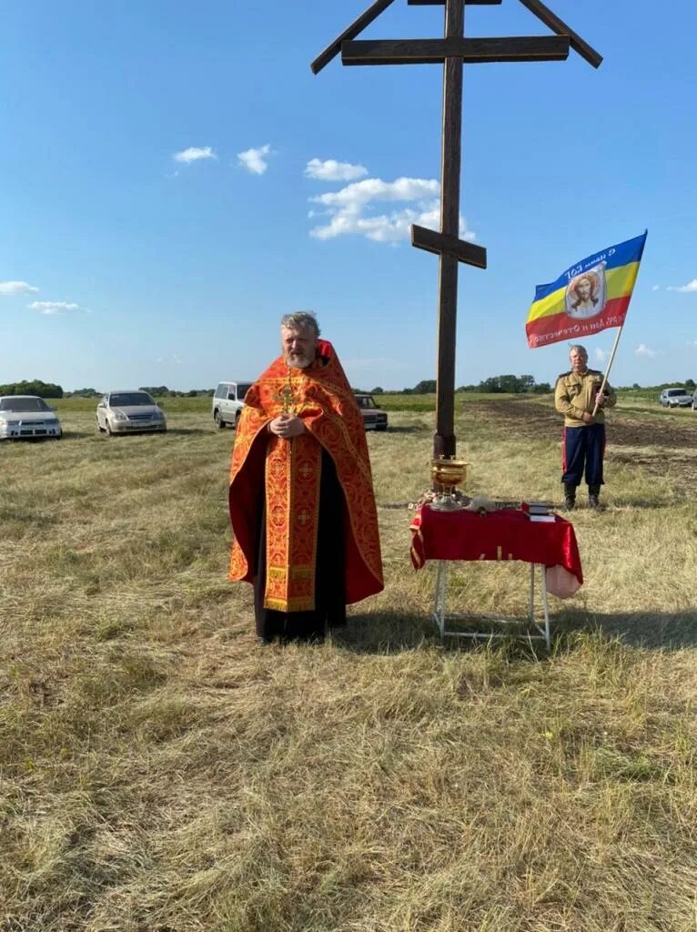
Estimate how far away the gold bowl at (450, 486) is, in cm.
434.4
